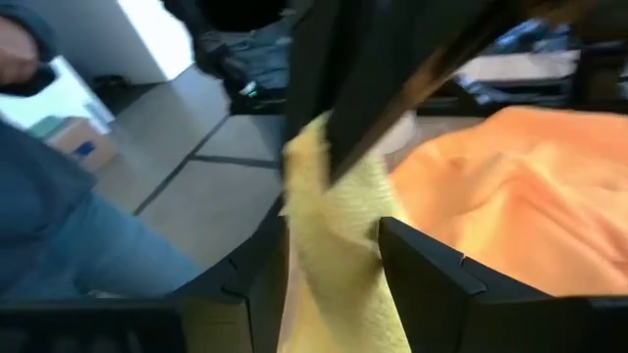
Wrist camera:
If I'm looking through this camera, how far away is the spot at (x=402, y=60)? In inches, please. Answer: 2.4 inches.
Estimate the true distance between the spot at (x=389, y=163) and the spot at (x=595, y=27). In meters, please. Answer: 0.268 meters.
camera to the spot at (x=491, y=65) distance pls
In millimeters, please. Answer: 516 millimeters.
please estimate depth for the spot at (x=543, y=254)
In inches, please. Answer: 11.5 inches.
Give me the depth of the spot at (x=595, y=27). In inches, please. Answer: 13.3 inches.
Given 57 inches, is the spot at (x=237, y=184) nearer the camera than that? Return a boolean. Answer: False
